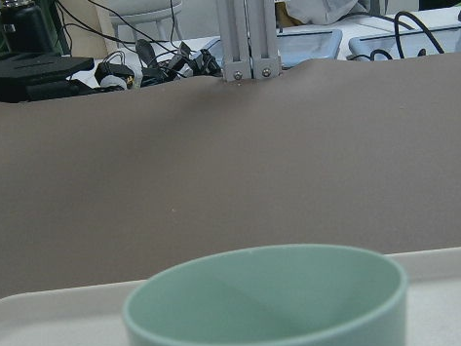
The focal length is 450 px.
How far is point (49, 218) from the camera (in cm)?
33.1
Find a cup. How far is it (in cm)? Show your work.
Pixel: (288, 327)
Edge pixels: (127, 328), (404, 328)
Apparent size = 404 − 127 = 277 px
True size ≈ 11.3 cm
Distance from the camera = focal length × true size / apparent size = 450 × 11.3 / 277 = 18.4 cm
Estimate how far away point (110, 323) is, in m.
0.233
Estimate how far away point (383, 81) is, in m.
0.487
